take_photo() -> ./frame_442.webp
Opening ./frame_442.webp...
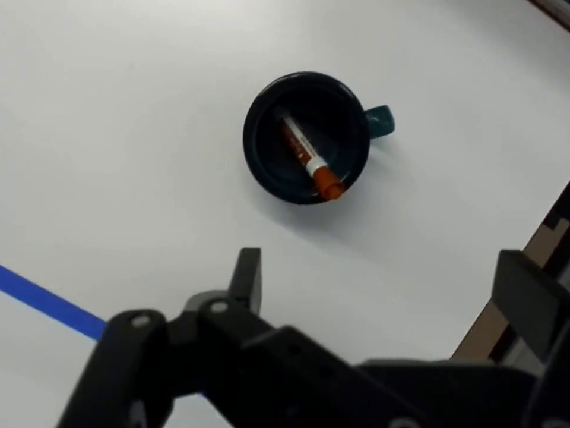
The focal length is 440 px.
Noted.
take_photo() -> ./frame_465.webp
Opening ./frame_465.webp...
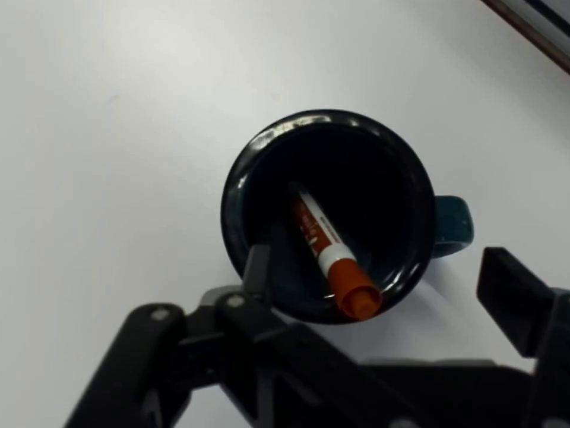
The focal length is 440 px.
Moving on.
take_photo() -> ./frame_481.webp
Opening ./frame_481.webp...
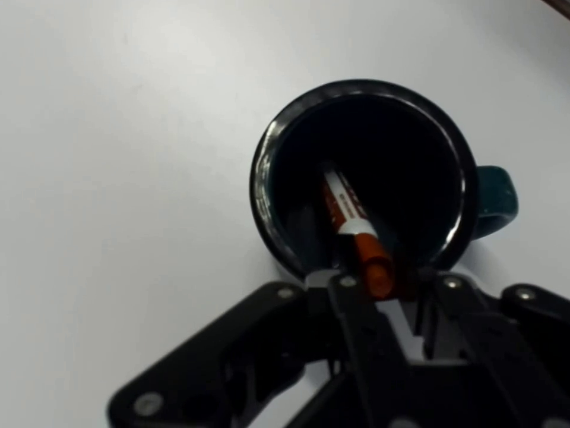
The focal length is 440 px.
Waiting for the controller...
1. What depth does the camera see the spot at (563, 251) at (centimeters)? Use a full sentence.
The photo places the spot at (563, 251) at a depth of 27.8 cm.
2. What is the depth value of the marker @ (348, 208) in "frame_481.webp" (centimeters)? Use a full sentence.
The photo places the marker @ (348, 208) in "frame_481.webp" at a depth of 19.6 cm.
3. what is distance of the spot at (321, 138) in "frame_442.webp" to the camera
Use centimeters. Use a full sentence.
The spot at (321, 138) in "frame_442.webp" is at a depth of 42.7 cm.
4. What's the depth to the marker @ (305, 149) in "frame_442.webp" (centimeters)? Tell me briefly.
The marker @ (305, 149) in "frame_442.webp" is at a depth of 37.1 cm.
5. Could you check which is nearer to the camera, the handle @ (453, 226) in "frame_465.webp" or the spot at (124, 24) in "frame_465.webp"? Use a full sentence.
Looking at the handle @ (453, 226) in "frame_465.webp" and the spot at (124, 24) in "frame_465.webp", what sits nearer the lens is the handle @ (453, 226) in "frame_465.webp".
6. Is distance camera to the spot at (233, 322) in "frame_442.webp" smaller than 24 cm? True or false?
true
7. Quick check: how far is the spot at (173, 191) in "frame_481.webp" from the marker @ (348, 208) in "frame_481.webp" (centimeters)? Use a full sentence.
The segment joining the spot at (173, 191) in "frame_481.webp" and the marker @ (348, 208) in "frame_481.webp" has a length of 14.0 cm.
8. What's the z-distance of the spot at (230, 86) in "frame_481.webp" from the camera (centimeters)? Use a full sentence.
The camera sees the spot at (230, 86) in "frame_481.webp" at a depth of 31.1 cm.
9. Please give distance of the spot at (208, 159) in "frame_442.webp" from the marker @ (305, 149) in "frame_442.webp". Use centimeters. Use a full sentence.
A string stretched from the spot at (208, 159) in "frame_442.webp" to the marker @ (305, 149) in "frame_442.webp" would measure 11.4 cm.
